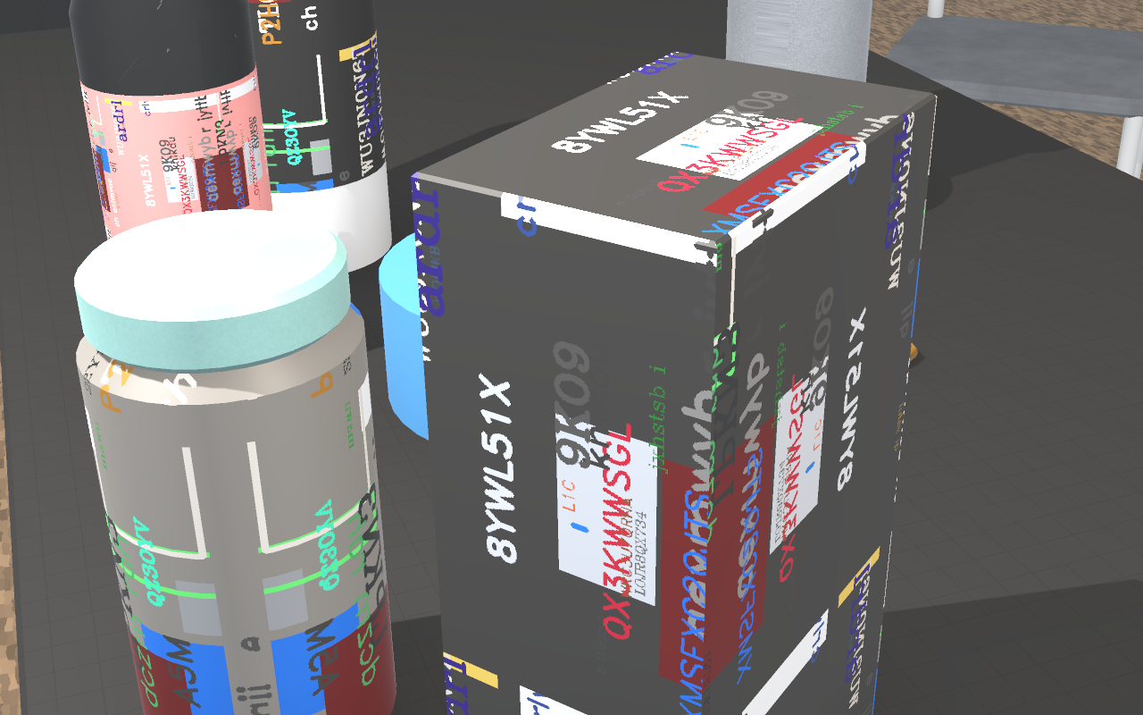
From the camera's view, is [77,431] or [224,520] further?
[77,431]

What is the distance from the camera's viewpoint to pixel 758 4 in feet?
2.129

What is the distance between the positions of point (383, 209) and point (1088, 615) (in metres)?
0.356

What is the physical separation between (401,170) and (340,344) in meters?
0.443

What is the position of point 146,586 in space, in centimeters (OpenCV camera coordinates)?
(-9.7, 5.2, 33.2)

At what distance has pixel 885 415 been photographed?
1.063ft

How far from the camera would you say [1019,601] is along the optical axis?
42.3 centimetres

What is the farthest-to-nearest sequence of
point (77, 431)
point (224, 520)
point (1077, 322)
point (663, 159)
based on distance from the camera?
point (1077, 322) → point (77, 431) → point (224, 520) → point (663, 159)

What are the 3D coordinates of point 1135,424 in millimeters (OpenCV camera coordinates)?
(198, 24, 512)

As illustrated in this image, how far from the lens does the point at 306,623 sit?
0.336 m

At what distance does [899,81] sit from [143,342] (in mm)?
665

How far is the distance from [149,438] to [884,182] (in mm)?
161

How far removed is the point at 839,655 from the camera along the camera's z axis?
0.340 metres

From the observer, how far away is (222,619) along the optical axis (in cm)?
32.9

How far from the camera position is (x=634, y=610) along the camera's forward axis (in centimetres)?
27.5

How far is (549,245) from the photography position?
251mm

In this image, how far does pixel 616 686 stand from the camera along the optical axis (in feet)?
0.937

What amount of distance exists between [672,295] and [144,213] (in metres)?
0.315

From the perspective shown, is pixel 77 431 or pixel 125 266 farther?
pixel 77 431

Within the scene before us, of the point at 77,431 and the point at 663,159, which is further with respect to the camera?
the point at 77,431

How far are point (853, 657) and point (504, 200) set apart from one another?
159mm

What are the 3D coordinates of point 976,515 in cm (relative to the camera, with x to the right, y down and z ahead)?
(12.8, 5.0, 46.3)

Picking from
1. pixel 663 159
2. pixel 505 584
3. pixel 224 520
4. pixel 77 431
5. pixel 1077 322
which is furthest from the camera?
pixel 1077 322
